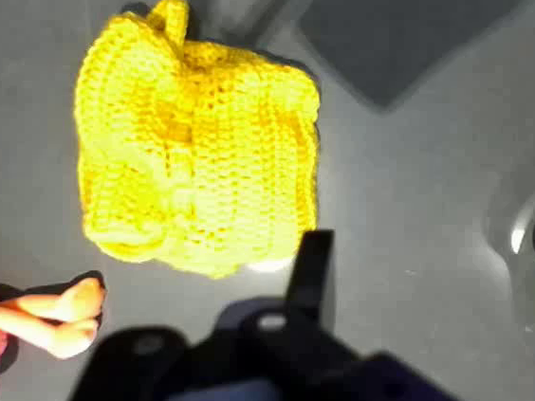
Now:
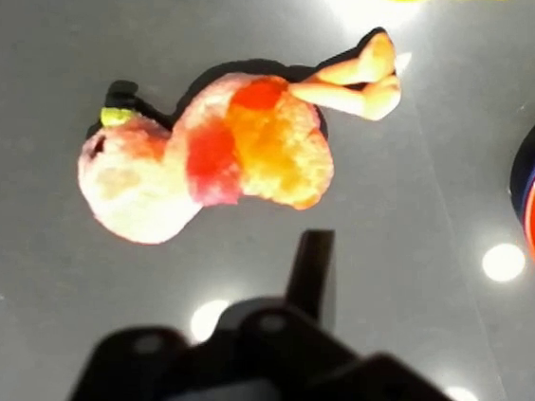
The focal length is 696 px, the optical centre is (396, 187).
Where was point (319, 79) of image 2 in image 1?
[16, 305]
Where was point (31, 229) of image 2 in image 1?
out of view
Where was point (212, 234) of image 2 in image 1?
out of view
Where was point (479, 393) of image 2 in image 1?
out of view
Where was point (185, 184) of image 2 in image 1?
out of view
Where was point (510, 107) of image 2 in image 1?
hidden
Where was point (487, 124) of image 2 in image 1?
hidden
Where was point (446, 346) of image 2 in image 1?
out of view
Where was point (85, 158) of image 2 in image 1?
out of view
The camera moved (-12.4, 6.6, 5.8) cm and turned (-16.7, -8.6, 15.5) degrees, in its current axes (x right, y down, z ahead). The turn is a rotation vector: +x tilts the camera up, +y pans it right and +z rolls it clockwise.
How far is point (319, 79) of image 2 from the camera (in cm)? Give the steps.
Match in image 1: (16, 305)
Lens distortion: small
Without the rotation = (16, 305) rotated by (16.7, 8.6, -15.5) degrees = (163, 178)
Parallax in x = 163 − 319 = -156 px
Pixels from centre = 163 − 396 = -233 px
Depth = (focal length × move right − pixels from centre × move ahead) / parallax = (696 × (-12.4) − (-233) × 5.8) / (-156) = (-8630.4 − (-1351.4)) / (-156) = -7279 / (-156) = 46.7 cm
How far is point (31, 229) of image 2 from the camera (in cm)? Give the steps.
Match in image 1: out of view, so can't triangulate
Depth by eye ≈ 52.6 cm
